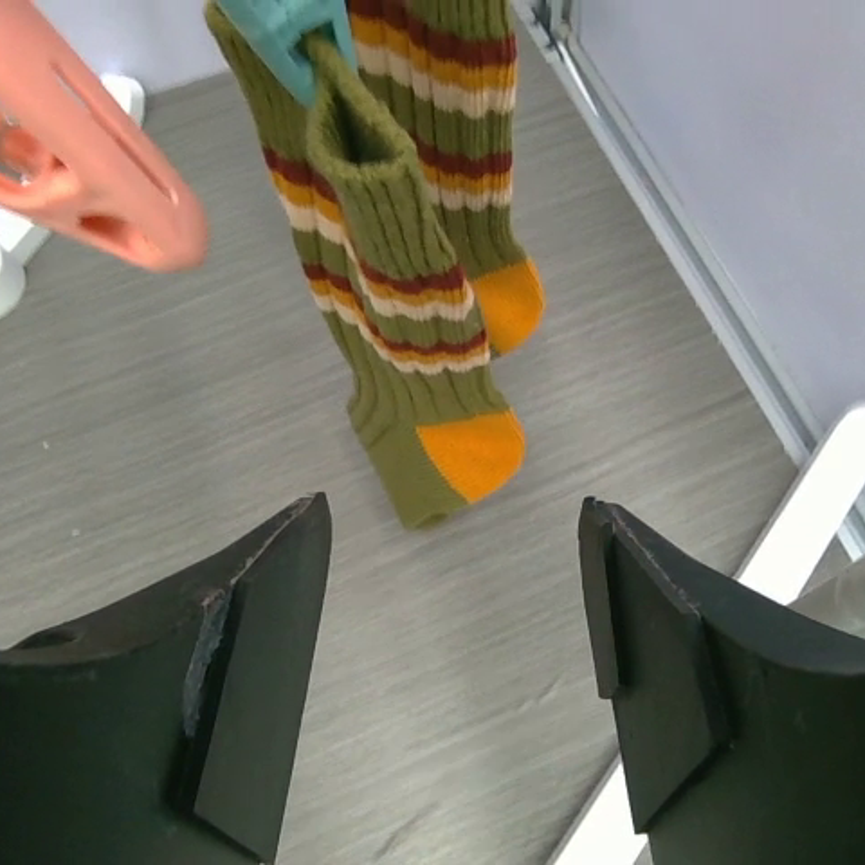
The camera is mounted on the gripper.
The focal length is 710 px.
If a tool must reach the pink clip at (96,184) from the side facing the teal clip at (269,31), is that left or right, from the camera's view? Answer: Right
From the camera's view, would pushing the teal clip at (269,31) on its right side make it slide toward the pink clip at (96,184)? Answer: Yes
